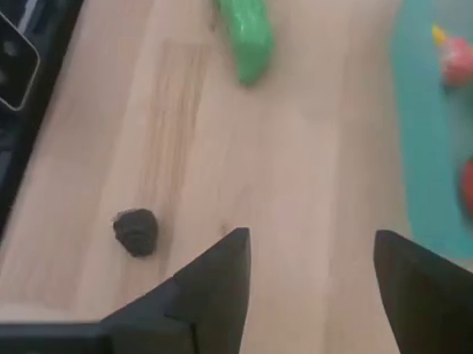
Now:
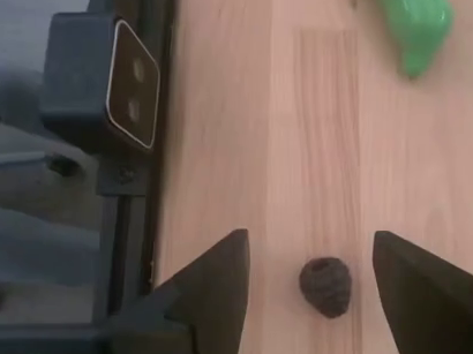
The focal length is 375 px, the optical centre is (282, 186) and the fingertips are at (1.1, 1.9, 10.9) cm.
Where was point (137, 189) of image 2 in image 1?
[5, 144]
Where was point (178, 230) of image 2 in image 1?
[34, 183]
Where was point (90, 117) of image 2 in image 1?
out of view
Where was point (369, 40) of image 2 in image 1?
[220, 54]
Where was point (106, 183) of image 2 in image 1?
out of view
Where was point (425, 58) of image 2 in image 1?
[253, 70]
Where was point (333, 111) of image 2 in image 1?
[179, 105]
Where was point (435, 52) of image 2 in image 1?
[264, 66]
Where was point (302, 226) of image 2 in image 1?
[135, 187]
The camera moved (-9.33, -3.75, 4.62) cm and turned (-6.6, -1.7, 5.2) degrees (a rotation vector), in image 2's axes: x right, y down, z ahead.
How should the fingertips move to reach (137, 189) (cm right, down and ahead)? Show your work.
Same point in image 1: (5, 144)
Lens distortion: small
Without the rotation = (5, 144) rotated by (6.6, 1.7, -5.2) degrees = (13, 126)
Disparity in x = 13 - 137 = -124 px
Pixels from centre = 13 - 282 = -269 px
Depth = (focal length × move right - pixels from centre × move ahead) / disparity = (375 × (-9.33) - (-269) × 4.62) / (-124) = (-3498.75 - (-1242.78)) / (-124) = -2255.97 / (-124) = 18.2 cm
Right of the camera = (x - centre x) × depth / focal length = (137 - 282) × 18.2 / 375 = -7.0 cm
Down from the camera = (y - centre y) × depth / focal length = (189 - 186) × 18.2 / 375 = 0.1 cm
Offset = (right, down, depth) - fingertips = (-7.0, 0.1, 18.2) - (1.1, 1.9, 10.9) = (-8.1, -1.8, 7.3) cm
Between the fingers? no
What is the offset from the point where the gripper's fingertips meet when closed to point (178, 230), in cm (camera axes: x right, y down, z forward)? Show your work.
Same point in image 1: (34, 183)
Lens distortion: small
Without the rotation = (34, 183) rotated by (6.6, 1.7, -5.2) degrees = (48, 162)
Disparity in x = 48 - 178 = -130 px
Pixels from centre = 48 - 282 = -234 px
Depth = (focal length × move right - pixels from centre × move ahead) / disparity = (375 × (-9.33) - (-234) × 4.62) / (-130) = (-3498.75 - (-1081.08)) / (-130) = -2417.67 / (-130) = 18.6 cm
Right of the camera = (x - centre x) × depth / focal length = (178 - 282) × 18.6 / 375 = -5.2 cm
Down from the camera = (y - centre y) × depth / focal length = (230 - 186) × 18.6 / 375 = 2.2 cm
Offset = (right, down, depth) - fingertips = (-5.2, 2.2, 18.6) - (1.1, 1.9, 10.9) = (-6.3, 0.3, 7.7) cm
Between the fingers? no
